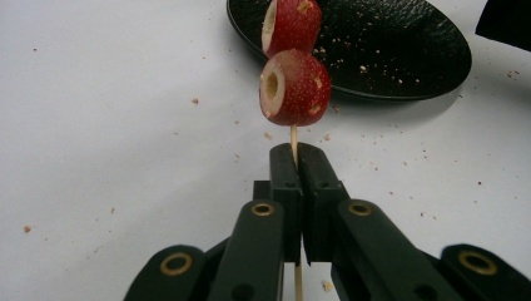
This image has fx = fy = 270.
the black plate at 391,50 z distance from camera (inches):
9.2
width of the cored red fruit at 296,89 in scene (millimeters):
25
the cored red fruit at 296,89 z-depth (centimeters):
8.2
